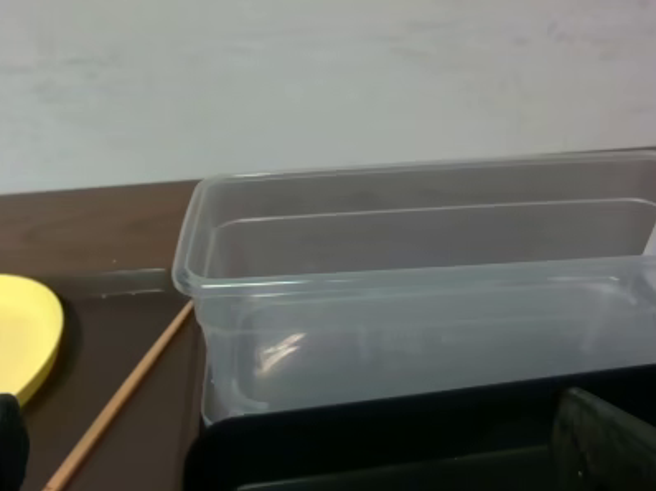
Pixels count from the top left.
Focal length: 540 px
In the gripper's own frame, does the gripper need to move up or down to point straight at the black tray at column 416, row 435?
In the gripper's frame, pointing straight at the black tray at column 416, row 435 requires the gripper to move down.
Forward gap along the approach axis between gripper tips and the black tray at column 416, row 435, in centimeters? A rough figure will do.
13 cm from the fingertips.
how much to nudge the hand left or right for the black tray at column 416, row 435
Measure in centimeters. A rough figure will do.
For the black tray at column 416, row 435: 7 cm to the right.
